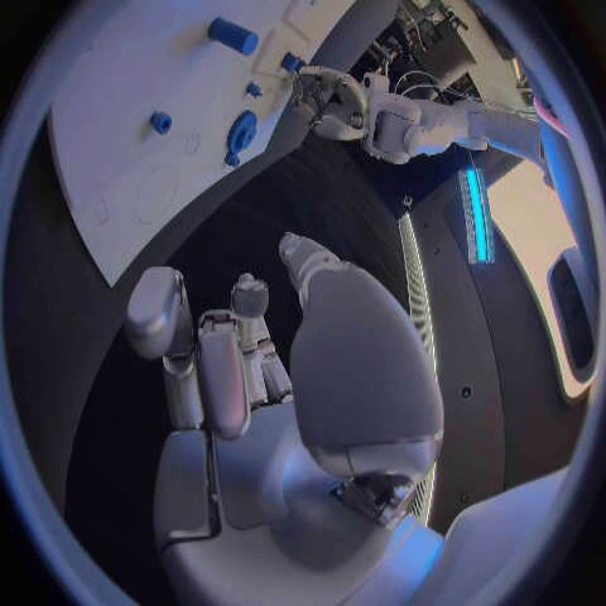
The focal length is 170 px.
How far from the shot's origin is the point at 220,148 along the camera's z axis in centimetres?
19.9

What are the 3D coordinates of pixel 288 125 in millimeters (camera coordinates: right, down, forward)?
(-27, -399, 381)

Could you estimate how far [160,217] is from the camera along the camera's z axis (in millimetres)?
168

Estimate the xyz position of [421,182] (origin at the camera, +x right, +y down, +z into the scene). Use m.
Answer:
(2.065, -1.618, 2.148)

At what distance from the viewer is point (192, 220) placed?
27.6cm

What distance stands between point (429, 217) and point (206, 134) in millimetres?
2842

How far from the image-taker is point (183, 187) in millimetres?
179

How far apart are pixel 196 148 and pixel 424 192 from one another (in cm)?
337.0

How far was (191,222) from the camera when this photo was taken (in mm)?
276

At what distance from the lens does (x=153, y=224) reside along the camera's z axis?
6.28 inches

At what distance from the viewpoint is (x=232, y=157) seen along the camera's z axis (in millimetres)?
229

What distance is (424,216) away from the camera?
6.725 ft
